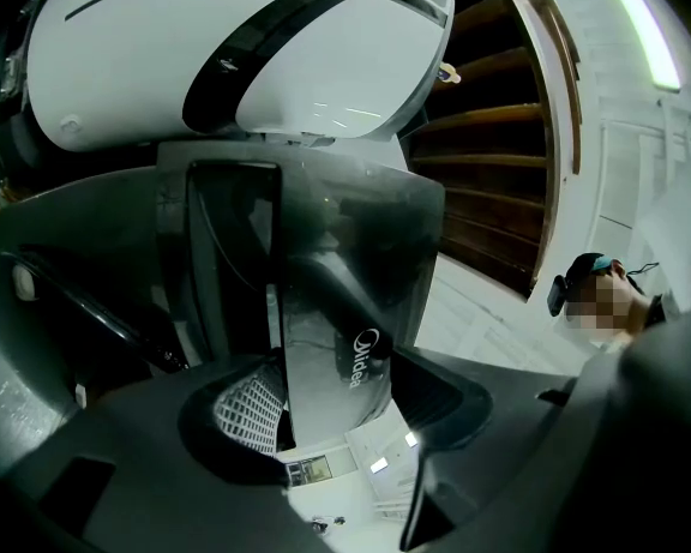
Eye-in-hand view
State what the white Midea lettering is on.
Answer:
The Midea lettering is on a dark, glossy surface in the middle of the view.
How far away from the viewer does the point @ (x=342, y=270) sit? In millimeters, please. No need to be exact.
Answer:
70 mm
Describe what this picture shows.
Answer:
A wide-angle, tilted indoor view shows dark gripper parts in front of a dark, glossy Midea-branded object, with a white-and-black rounded object, brown wooden slats and a person in a cap around it.
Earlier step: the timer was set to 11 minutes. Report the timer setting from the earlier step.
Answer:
11 minutes
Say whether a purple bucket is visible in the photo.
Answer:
No, there isn't one.
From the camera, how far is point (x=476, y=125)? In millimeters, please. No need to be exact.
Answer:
812 mm
